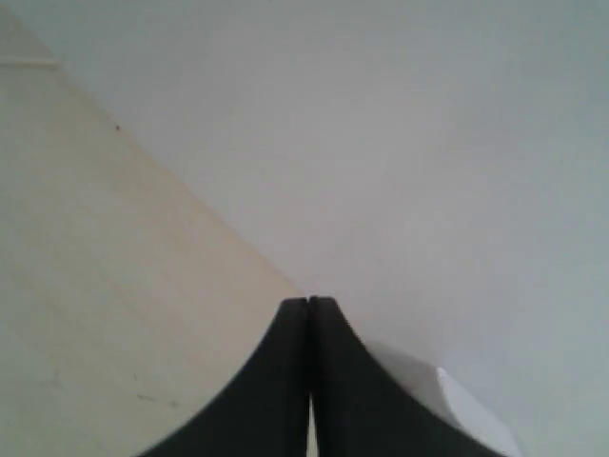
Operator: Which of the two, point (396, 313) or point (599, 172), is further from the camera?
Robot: point (396, 313)
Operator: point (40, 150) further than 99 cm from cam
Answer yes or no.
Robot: no
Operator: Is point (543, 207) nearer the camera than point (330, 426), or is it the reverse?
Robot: point (330, 426)
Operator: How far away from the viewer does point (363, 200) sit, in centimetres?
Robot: 65.4 cm
